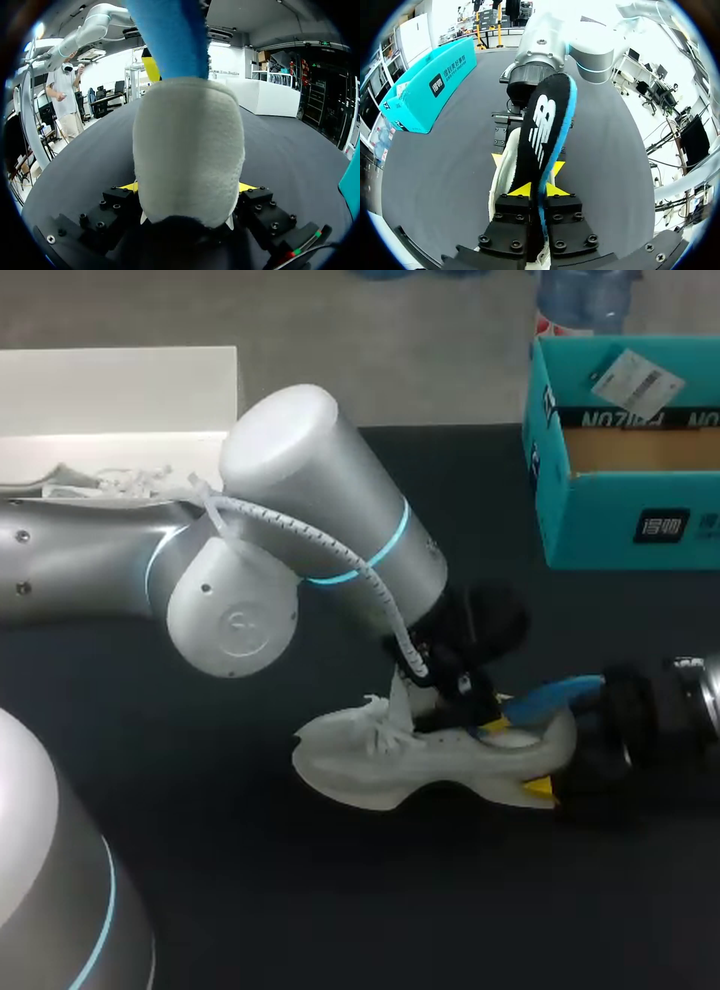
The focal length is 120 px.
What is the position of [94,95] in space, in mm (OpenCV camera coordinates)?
(-2265, -1043, 2045)

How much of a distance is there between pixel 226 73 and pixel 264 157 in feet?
13.72

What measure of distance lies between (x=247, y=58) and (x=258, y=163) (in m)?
5.35

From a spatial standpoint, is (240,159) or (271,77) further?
(271,77)

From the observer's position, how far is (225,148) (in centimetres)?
5.7

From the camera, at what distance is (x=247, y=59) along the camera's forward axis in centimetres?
361.1

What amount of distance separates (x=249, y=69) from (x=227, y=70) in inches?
46.77

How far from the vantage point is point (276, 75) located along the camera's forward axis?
243.7 centimetres

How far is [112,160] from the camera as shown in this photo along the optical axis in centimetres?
18.3

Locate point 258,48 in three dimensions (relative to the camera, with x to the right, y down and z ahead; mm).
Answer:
(2830, -3664, 3127)

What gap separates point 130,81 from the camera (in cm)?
175.9

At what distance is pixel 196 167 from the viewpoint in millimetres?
55

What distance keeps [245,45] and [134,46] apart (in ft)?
14.92

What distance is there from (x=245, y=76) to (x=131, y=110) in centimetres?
489.6

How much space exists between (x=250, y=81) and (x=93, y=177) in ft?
1.89

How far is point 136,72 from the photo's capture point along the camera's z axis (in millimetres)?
1681

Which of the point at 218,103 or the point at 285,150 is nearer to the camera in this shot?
the point at 218,103

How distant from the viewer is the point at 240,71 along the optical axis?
386.5cm

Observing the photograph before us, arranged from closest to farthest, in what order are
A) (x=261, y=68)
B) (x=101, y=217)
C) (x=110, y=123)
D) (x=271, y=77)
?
(x=101, y=217), (x=110, y=123), (x=271, y=77), (x=261, y=68)

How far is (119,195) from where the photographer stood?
0.209 ft

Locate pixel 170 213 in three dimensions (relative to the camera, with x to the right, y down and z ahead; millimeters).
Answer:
(-10, 42, 56)

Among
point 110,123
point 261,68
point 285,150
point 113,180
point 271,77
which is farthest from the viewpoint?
point 261,68

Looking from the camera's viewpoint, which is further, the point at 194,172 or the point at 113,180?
the point at 113,180
